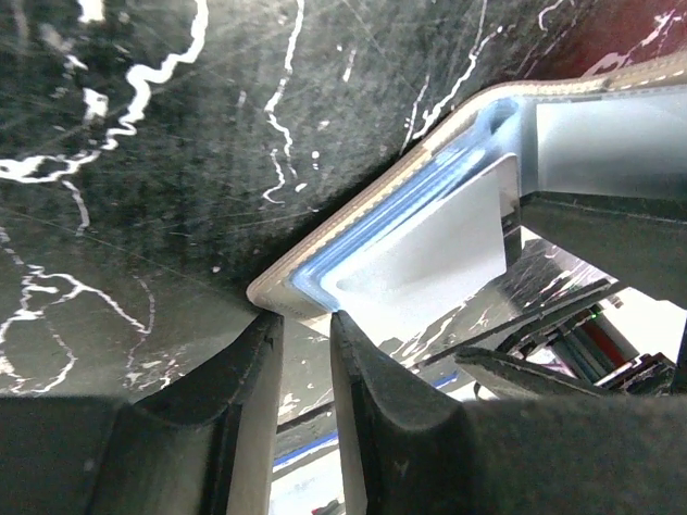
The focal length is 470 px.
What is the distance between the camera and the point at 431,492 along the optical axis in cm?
4.8

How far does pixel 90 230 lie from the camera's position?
0.084m

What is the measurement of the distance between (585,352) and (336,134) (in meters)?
0.443

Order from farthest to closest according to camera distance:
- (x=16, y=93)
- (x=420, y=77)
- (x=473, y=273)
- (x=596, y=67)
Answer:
1. (x=473, y=273)
2. (x=596, y=67)
3. (x=420, y=77)
4. (x=16, y=93)

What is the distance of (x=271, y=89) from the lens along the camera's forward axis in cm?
8.1

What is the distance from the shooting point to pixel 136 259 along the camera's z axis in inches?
3.77

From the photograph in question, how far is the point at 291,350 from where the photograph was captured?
18.2cm

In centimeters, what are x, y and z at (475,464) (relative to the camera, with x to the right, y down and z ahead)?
(1.0, 1.6, 3.6)

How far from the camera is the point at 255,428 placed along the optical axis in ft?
0.327

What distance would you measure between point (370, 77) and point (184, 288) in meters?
0.065

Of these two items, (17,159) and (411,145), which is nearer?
(17,159)

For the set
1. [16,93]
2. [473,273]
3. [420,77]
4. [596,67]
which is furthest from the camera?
[473,273]

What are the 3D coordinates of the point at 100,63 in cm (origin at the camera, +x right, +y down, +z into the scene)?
(-3.3, -2.7, 6.2)

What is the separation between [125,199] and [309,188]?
0.135ft

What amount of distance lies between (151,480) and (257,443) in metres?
0.060

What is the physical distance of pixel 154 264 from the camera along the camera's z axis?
100mm

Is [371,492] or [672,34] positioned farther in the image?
[672,34]

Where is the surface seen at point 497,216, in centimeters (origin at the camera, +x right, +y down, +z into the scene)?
(4.9, -1.3, 15.3)

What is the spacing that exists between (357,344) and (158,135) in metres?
0.062

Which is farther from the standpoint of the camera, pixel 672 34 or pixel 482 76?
pixel 672 34

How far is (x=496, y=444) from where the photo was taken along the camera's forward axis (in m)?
0.033

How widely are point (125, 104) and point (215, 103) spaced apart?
1.5cm

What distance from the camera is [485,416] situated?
3.5 centimetres
